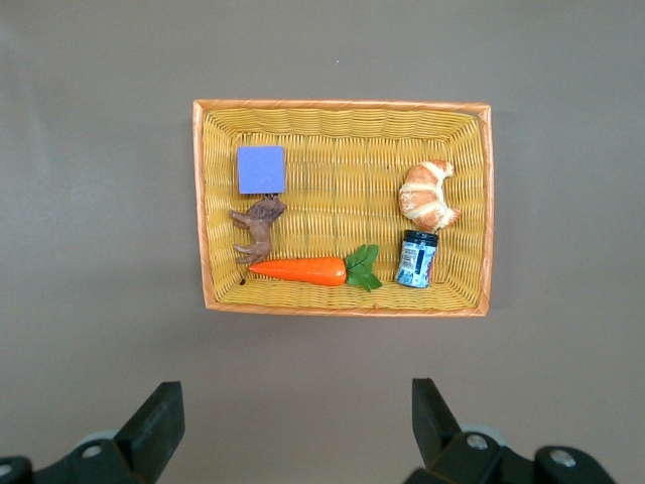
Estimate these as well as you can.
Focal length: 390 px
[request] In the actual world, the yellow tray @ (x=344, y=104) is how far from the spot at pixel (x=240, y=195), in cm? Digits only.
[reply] 19.8
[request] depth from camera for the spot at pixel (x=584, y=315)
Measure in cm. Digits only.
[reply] 59.2
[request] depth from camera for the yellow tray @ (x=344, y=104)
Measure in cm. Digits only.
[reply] 50.1
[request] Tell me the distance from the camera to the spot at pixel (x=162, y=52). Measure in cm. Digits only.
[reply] 56.4
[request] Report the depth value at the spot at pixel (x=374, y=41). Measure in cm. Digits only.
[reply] 55.7
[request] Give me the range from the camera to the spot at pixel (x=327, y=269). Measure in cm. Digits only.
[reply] 56.3
